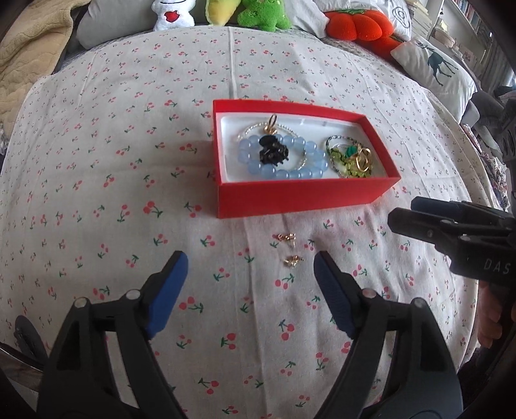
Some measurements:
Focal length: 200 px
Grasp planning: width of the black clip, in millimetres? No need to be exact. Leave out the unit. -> 22
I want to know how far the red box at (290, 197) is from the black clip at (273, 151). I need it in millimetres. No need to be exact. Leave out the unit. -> 38
